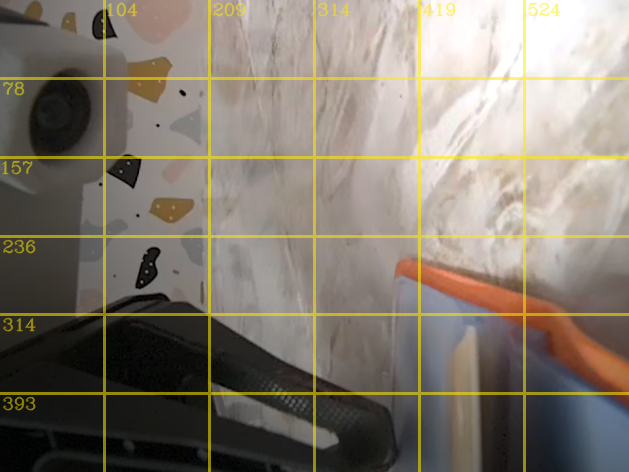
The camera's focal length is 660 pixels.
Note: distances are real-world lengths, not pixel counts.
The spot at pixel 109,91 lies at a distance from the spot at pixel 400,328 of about 3.5 inches.
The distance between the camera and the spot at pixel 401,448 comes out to 6.6 inches.
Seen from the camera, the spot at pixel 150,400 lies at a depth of 6.3 inches.
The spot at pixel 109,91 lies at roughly 6.9 inches from the camera.
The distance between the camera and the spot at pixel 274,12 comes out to 12.8 inches.
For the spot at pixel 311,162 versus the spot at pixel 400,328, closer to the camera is the spot at pixel 400,328.
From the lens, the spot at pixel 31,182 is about 6.5 inches away.
